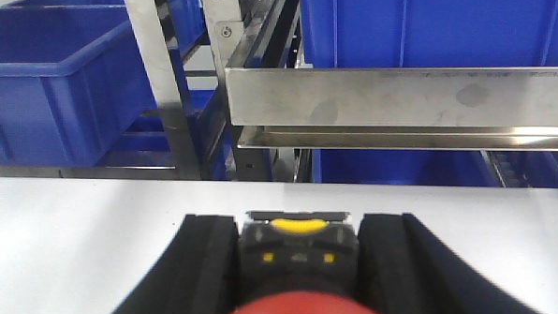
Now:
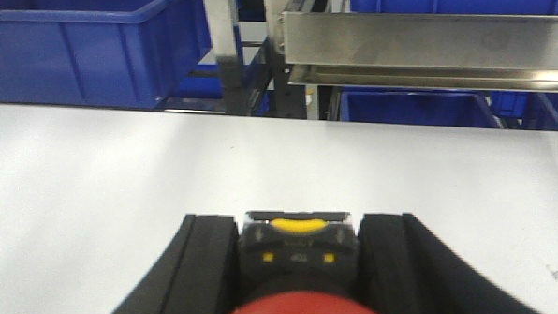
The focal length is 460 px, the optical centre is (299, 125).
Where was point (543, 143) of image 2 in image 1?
[532, 202]
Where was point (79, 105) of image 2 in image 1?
[6, 166]
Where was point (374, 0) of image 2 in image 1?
[330, 53]
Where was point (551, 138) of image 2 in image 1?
[541, 196]
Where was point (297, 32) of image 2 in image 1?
[242, 90]
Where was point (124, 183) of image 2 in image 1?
[42, 277]
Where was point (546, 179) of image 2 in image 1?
[538, 253]
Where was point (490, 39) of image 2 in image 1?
[467, 95]
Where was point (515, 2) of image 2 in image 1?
[494, 52]
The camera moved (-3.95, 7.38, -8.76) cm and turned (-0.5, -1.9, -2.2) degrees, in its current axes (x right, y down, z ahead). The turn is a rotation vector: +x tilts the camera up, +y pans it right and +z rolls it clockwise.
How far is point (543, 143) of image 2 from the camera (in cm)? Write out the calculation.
In image 1: (532, 202)
Lens distortion: small
Corrected for the turn = (532, 202) rotated by (0.5, 1.9, 2.2) degrees = (548, 209)
Parallax in y = 209 − 143 = 66 px
Pixels from centre = 209 − 125 = 84 px
Depth = (focal length × move down − pixels from centre × move ahead) / parallax = (460 × 7.38 − 84 × (-8.76)) / 66 = (3394.8 − (-735.84)) / 66 = 4130.64 / 66 = 62.6 cm
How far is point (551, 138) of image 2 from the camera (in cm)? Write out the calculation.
In image 1: (541, 196)
Lens distortion: small
Corrected for the turn = (541, 196) rotated by (0.5, 1.9, 2.2) degrees = (558, 203)
Parallax in y = 203 − 138 = 65 px
Pixels from centre = 203 − 125 = 78 px
Depth = (focal length × move down − pixels from centre × move ahead) / parallax = (460 × 7.38 − 78 × (-8.76)) / 65 = (3394.8 − (-683.28)) / 65 = 4078.08 / 65 = 62.7 cm
